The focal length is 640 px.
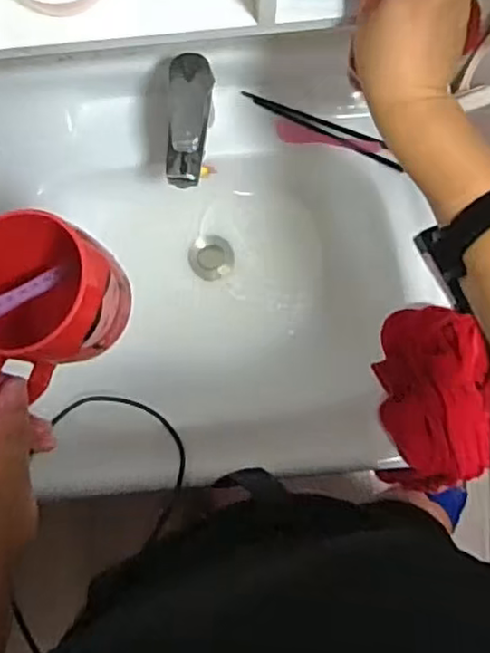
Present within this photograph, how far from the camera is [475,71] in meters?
0.85

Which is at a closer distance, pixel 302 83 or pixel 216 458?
pixel 302 83

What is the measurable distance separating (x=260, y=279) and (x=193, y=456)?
0.25 metres

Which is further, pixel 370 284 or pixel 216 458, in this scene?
pixel 216 458

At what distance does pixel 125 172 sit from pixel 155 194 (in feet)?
0.16

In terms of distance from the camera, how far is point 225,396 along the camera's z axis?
88.8 cm

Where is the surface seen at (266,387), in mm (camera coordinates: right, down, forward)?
(25, 69, 881)

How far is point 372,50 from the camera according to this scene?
43.3cm

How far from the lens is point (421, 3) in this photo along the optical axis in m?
0.41

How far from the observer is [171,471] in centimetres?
70.1

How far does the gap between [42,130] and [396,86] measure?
0.47 m

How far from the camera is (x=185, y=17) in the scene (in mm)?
478

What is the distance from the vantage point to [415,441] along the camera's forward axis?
0.69 metres

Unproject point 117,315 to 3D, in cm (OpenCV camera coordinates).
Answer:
(-8.2, -1.0, 41.2)

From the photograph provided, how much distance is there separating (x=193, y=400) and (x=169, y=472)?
19.6 cm

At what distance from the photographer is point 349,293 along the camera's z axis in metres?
0.83

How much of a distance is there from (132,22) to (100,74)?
0.878 feet

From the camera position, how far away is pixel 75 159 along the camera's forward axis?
760mm

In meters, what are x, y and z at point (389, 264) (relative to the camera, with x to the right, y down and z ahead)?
(0.174, -0.081, 0.790)

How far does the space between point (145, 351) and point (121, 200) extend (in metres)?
0.20
